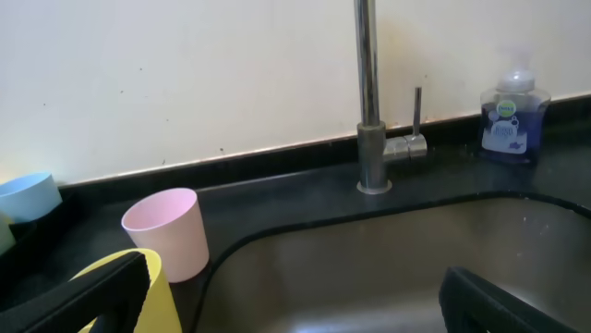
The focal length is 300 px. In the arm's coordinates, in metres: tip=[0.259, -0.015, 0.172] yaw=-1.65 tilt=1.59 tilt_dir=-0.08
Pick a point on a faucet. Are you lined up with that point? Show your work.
Faucet: at (403, 148)
Going straight down, the gripper lands: below the picture
Gap right in the picture ≈ 0.123 m
Gap up in the picture ≈ 0.315 m
Picture right, in the arm's axes = (cos(yaw), sin(yaw)) = (cos(-1.65), sin(-1.65)) = (-0.079, -0.997)
Picture up, in the arm's axes = (-sin(yaw), cos(yaw)) = (0.997, -0.079)
Move = gap right · picture right + gap up · picture up = 0.123 · (-0.079, -0.997) + 0.315 · (0.997, -0.079) = (0.304, -0.148) m
Goal = tip + move = (0.259, -0.015) + (0.304, -0.148) = (0.563, -0.163) m
Distance to move = √(0.304² + (-0.148)²) = 0.338 m
Lined up (within 0.02 m)? 0.338 ≥ 0.02, so no
